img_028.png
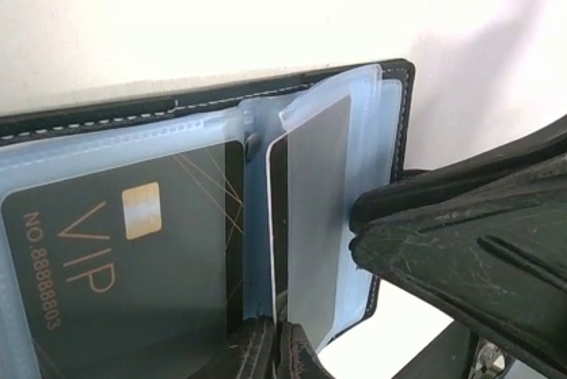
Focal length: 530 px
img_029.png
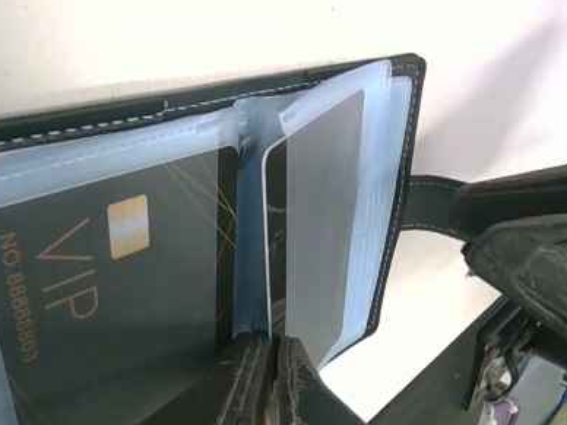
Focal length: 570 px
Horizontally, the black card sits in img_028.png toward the left.
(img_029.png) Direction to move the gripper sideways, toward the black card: left.
